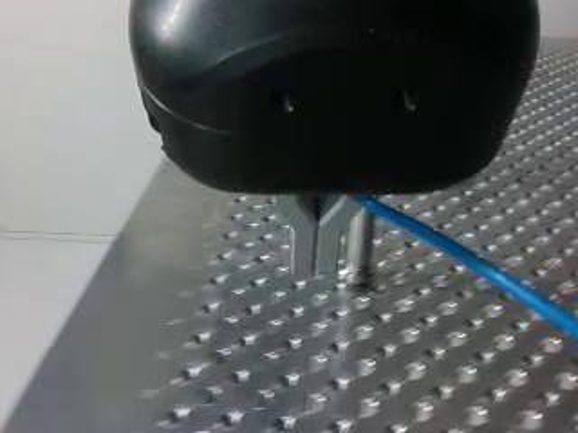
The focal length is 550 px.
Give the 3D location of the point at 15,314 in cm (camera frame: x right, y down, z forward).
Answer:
(-61.0, 22.0, 120.6)

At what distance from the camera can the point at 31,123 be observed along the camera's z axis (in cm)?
127.2

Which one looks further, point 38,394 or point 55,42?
point 55,42

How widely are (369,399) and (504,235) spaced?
5.76 inches

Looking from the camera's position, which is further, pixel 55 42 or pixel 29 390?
pixel 55 42

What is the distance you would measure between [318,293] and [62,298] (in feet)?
3.73

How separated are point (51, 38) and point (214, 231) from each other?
104.4 cm

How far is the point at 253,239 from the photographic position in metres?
0.30

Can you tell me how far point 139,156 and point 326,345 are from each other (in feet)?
3.76

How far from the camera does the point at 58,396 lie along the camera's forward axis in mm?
207

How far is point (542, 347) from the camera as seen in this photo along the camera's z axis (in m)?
0.24

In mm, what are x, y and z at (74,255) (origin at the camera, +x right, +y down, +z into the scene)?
(-547, 99, 1388)

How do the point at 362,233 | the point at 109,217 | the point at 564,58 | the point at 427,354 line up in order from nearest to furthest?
the point at 427,354, the point at 362,233, the point at 564,58, the point at 109,217

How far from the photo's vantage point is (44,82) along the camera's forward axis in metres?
1.22

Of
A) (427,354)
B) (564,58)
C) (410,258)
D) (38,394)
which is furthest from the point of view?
(564,58)

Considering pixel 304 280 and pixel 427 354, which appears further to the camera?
pixel 304 280

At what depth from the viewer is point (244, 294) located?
26.0cm

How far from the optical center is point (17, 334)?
1.16 m

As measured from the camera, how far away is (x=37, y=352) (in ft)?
3.66

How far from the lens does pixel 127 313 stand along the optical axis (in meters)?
0.25

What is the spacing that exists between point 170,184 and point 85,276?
3.494 ft

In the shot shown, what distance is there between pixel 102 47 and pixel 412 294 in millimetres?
1085

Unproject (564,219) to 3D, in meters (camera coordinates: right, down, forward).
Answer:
(0.160, 0.002, 0.325)
